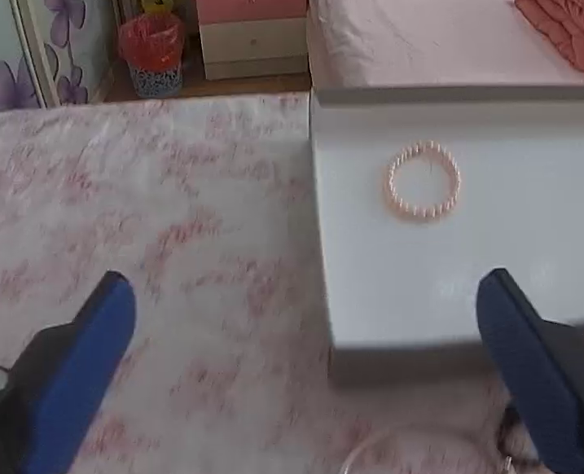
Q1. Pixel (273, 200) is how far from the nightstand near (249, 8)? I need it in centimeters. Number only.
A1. 168.3

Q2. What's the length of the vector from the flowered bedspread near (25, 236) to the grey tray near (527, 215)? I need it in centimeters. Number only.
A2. 30.9

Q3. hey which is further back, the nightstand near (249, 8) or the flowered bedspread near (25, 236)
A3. nightstand

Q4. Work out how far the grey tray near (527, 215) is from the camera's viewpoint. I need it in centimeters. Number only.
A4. 27.8

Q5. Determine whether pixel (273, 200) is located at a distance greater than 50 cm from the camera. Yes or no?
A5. no

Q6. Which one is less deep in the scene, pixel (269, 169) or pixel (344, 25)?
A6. pixel (269, 169)

